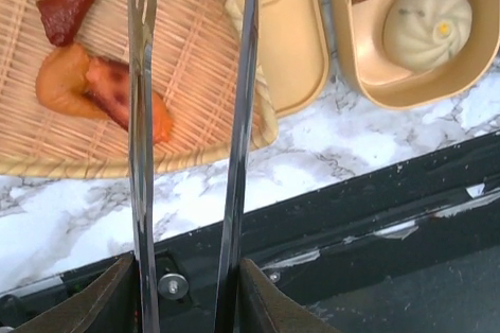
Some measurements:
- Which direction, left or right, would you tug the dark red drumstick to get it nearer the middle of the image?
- Right
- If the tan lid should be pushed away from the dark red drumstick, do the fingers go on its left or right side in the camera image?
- Left
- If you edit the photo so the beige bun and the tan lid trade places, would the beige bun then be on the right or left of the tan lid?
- Left
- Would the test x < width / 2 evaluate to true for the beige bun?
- No
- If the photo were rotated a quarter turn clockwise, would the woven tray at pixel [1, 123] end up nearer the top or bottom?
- Top
